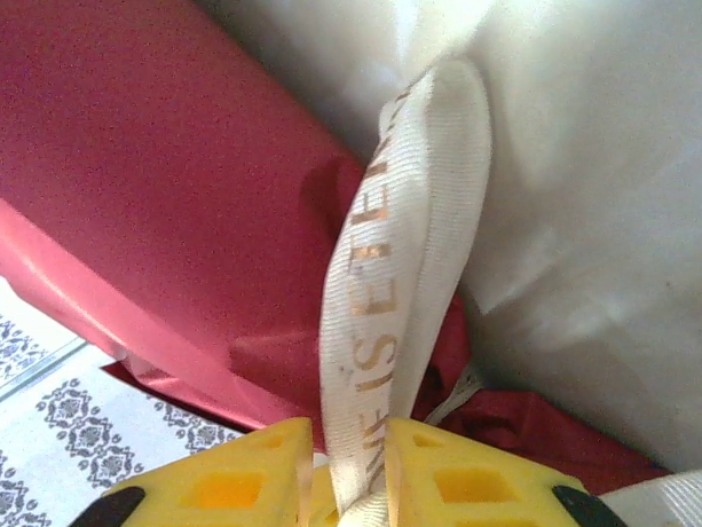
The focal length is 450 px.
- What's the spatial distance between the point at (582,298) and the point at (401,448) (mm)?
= 65
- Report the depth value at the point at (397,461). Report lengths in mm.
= 75
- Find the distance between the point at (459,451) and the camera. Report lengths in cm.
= 7.4
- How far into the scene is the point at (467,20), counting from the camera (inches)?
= 3.6
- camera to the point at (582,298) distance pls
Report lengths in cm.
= 11.1
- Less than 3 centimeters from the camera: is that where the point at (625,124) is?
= No
